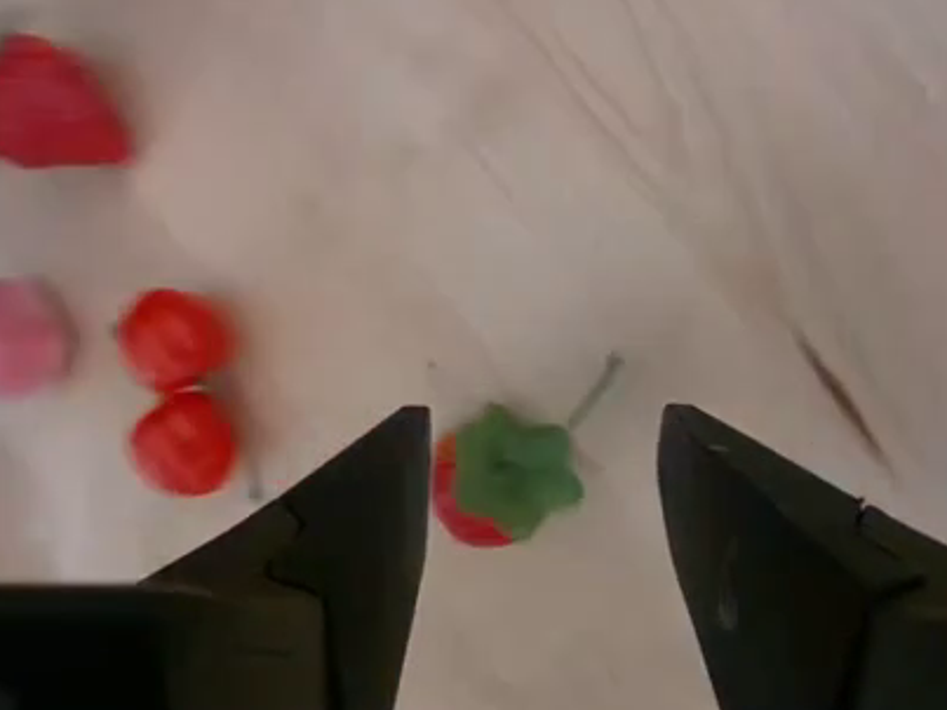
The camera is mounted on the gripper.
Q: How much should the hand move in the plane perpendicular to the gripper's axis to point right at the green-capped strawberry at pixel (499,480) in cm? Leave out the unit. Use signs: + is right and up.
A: (-0.7, -2.4)
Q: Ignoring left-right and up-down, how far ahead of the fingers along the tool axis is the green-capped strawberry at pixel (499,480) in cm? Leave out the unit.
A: 2.8
